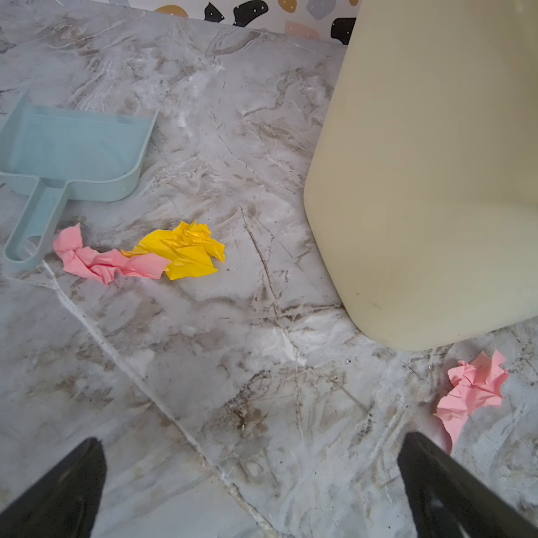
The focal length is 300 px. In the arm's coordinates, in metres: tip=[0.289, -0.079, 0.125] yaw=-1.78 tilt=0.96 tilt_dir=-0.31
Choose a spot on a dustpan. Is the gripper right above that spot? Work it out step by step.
Dustpan: pixel (69, 149)
Spot straight below the gripper: (223, 458)
Offset right in the picture: about -0.154 m
Offset up in the picture: about 0.239 m
Picture right, in the arm's axes = (cos(yaw), sin(yaw)) = (cos(-1.78), sin(-1.78)) = (-0.208, -0.978)
Picture up, in the arm's axes = (-sin(yaw), cos(yaw)) = (0.978, -0.208)
Move = offset right * picture right + offset up * picture up = -0.154 * (-0.208, -0.978) + 0.239 * (0.978, -0.208) = (0.266, 0.101) m
Target = tip + move = (0.289, -0.079) + (0.266, 0.101) = (0.555, 0.022) m
Length of the move = sqrt(0.266^2 + 0.101^2) = 0.285 m
Lined up (within 0.02 m)? 0.285 >= 0.02, so no
